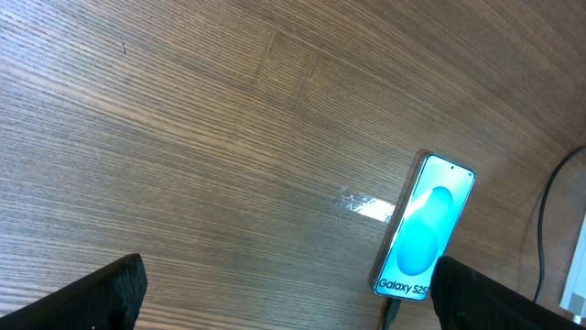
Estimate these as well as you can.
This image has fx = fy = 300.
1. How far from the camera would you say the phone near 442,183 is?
about 286 millimetres
